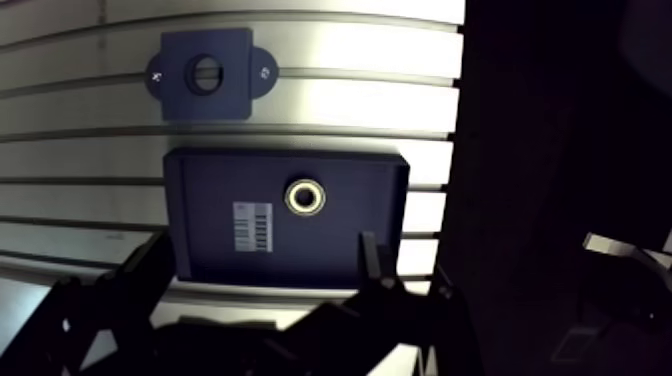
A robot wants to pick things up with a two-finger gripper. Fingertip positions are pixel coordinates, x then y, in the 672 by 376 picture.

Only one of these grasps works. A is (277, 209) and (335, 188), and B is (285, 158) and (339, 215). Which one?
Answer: A

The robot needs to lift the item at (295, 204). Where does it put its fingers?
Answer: [[275, 193], [336, 195]]

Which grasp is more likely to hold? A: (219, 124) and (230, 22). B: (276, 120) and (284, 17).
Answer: A

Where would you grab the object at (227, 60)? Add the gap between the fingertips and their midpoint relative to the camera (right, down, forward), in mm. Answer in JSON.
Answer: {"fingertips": [[221, 21], [221, 125]], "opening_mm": 90, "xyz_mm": [-93, -105, 301]}

